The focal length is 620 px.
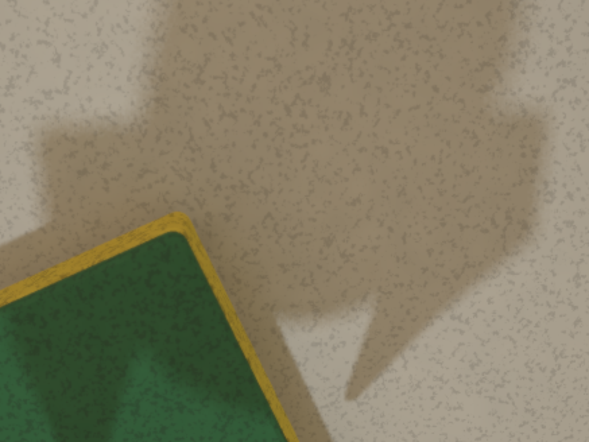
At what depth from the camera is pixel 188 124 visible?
15.4 cm

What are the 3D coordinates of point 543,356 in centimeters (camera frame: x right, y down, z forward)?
(7.1, 3.9, 18.4)

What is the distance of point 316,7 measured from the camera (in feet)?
0.497

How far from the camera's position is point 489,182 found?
168mm

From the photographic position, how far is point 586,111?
0.546 ft

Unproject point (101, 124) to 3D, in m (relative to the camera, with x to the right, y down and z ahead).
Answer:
(-0.048, -0.024, 0.151)

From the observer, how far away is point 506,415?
0.614 ft

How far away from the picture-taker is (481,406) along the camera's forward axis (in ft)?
0.608

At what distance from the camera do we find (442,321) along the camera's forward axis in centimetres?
17.7

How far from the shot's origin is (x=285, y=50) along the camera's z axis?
0.153 metres

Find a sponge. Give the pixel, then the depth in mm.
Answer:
(130, 414), 144 mm
